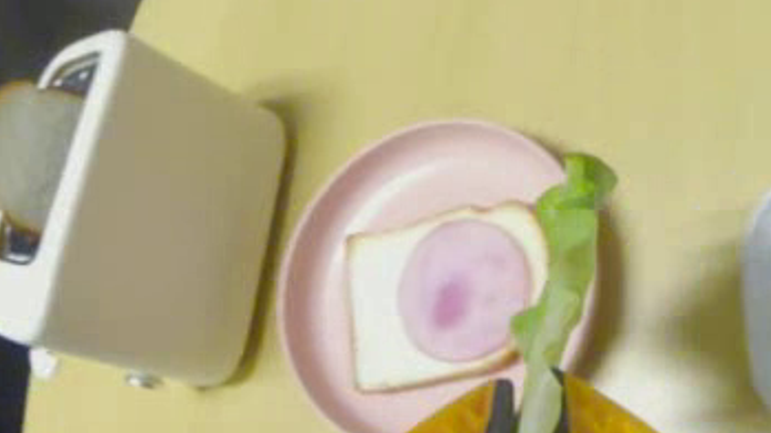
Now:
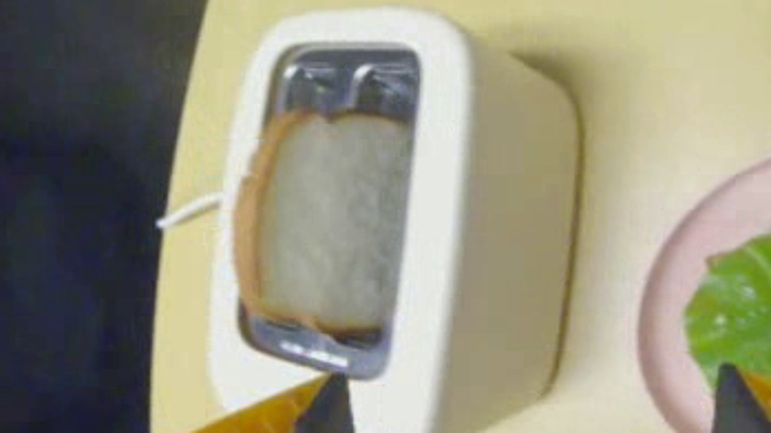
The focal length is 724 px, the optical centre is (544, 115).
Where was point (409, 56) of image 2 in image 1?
[97, 55]
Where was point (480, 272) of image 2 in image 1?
[112, 203]
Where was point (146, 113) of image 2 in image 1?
hidden
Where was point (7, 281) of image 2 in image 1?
out of view
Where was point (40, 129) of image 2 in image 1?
hidden
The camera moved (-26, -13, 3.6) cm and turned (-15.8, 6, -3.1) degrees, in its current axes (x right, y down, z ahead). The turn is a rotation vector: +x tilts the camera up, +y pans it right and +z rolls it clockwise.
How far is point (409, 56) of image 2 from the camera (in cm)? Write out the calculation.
Same point in image 1: (97, 55)
Lens distortion: too large to triangulate
Estimated depth ≈ 30.1 cm
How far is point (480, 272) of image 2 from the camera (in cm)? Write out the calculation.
Same point in image 1: (112, 203)
Lens distortion: too large to triangulate
Estimated depth ≈ 30.1 cm
